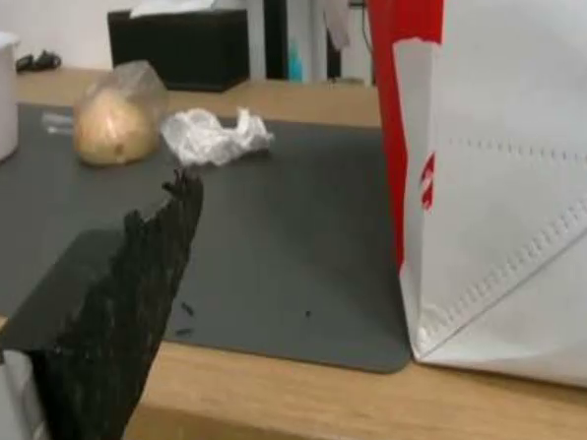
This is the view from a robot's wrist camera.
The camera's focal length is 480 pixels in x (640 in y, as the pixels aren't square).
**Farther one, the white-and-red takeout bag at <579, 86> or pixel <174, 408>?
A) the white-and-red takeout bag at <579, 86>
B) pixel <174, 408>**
B

